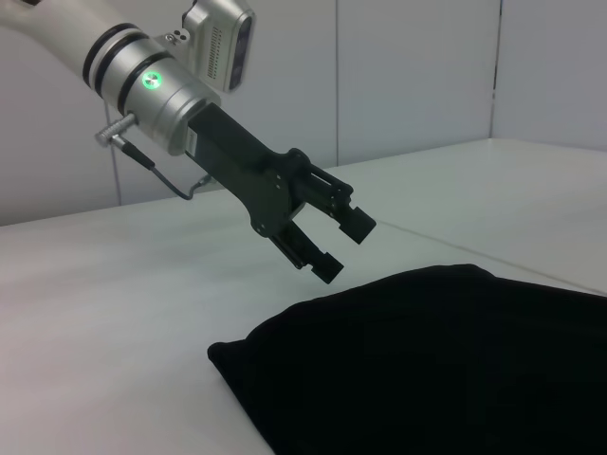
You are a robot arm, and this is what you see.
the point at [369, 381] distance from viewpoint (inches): 14
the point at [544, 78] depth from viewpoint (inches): 44
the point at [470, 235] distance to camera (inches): 25
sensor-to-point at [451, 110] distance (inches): 46
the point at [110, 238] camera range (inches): 27
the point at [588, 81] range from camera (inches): 41
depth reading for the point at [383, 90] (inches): 42
